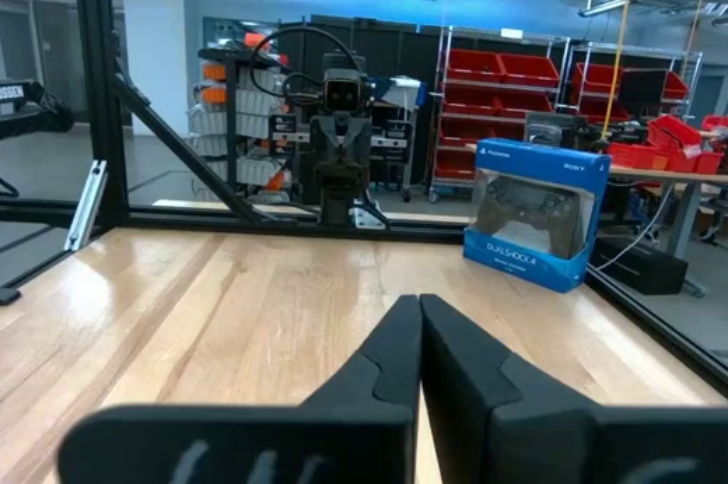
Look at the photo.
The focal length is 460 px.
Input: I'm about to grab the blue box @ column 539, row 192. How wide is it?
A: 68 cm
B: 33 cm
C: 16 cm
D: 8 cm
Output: C
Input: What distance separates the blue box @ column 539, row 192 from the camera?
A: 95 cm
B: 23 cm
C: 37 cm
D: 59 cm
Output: D
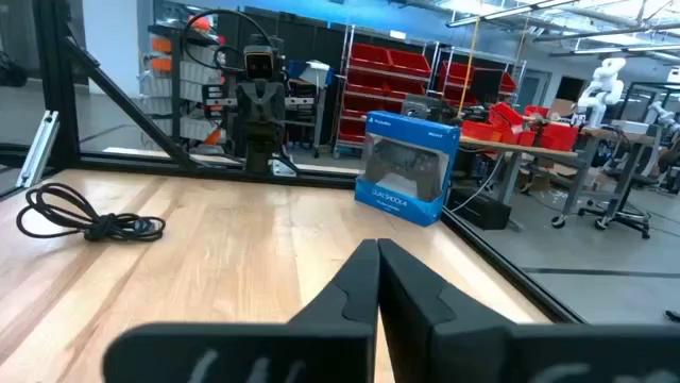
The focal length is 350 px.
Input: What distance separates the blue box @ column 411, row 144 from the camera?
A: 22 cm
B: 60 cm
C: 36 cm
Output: B
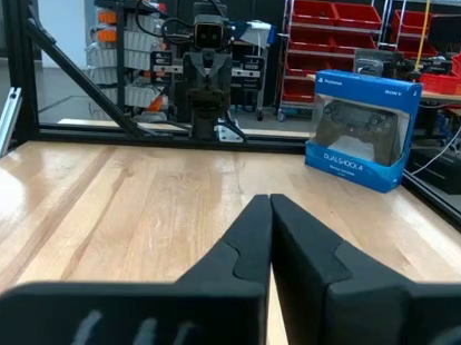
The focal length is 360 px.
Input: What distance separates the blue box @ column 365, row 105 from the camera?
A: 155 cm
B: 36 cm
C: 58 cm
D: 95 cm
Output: C
